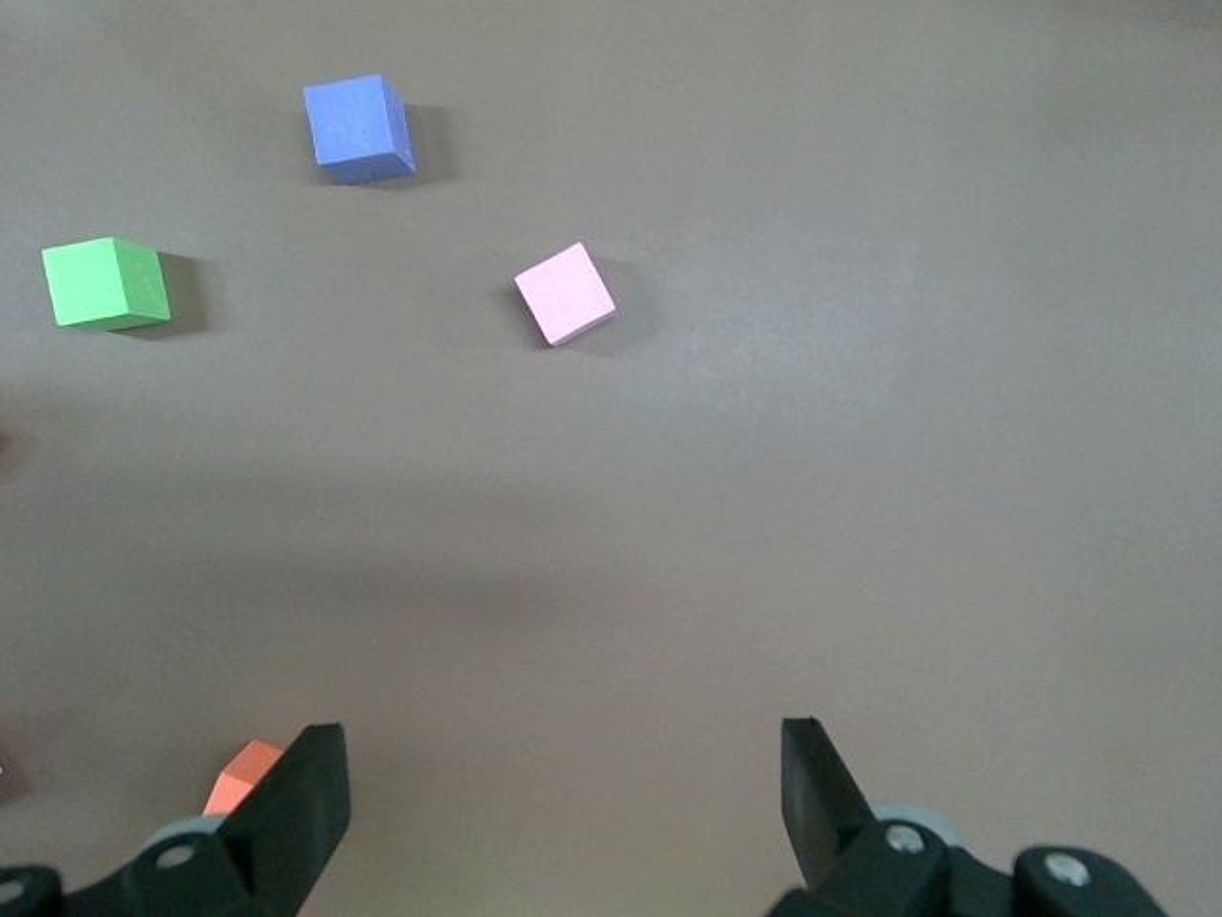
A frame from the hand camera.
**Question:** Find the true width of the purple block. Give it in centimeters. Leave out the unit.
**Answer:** 7.7

